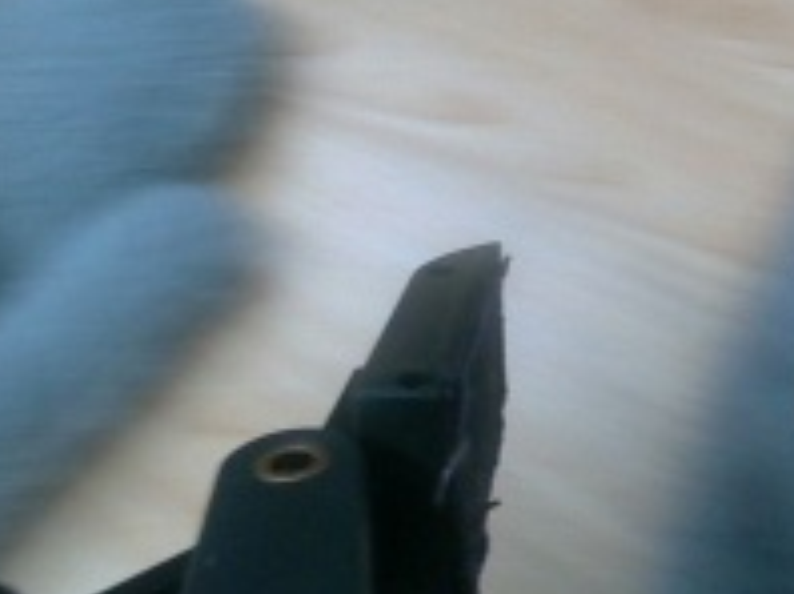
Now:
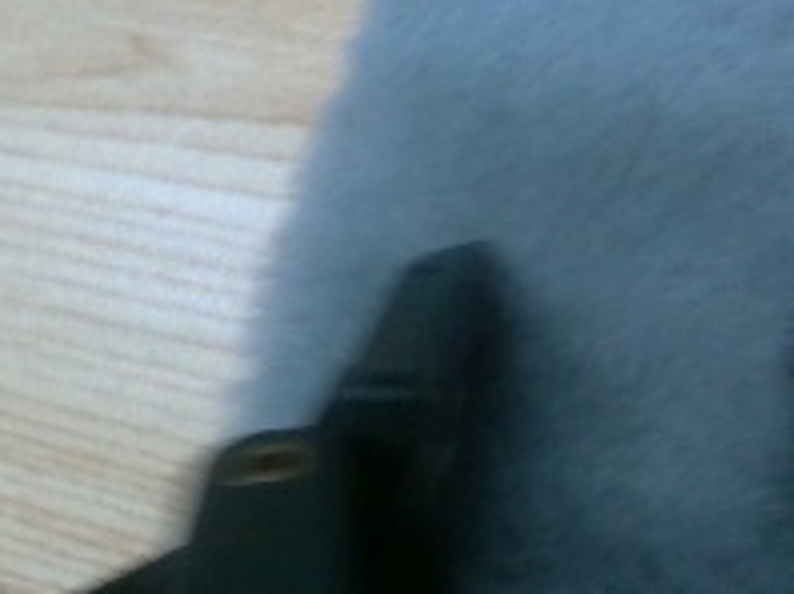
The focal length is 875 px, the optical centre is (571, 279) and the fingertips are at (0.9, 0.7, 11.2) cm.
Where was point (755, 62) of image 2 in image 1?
out of view
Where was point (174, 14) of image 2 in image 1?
[645, 149]
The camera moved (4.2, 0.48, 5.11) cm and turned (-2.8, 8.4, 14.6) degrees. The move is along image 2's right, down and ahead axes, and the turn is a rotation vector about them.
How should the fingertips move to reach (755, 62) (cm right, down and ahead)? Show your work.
In image 1: out of view, so can't triangulate
Depth by eye ≈ 11.6 cm
Right of the camera = (x - centre x) * depth / focal length = (755 - 571) * 11.6 / 875 = 2.4 cm
Down from the camera = (y - centre y) * depth / focal length = (62 - 279) * 11.6 / 875 = -2.9 cm
From the fingertips = (right, down, depth) - fingertips = (2.4, -2.9, 11.6) - (0.9, 0.7, 11.2) = (1.5, -3.6, 0.4) cm
Between the fingers? no
